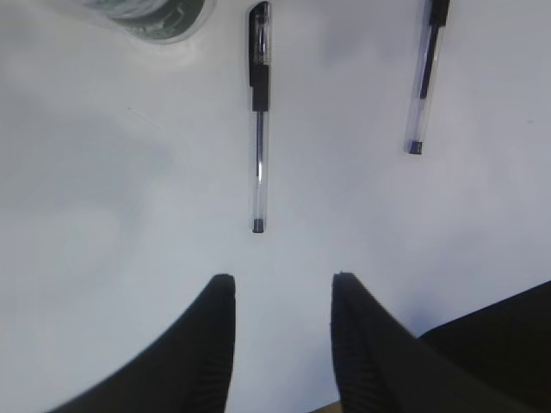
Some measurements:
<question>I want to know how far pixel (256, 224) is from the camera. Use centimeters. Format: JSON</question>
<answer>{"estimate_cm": 29.3}</answer>
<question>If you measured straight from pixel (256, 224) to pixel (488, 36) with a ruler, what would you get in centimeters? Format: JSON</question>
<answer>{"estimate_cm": 19.6}</answer>
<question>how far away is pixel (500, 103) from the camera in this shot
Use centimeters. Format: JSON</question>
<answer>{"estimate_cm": 28.4}</answer>
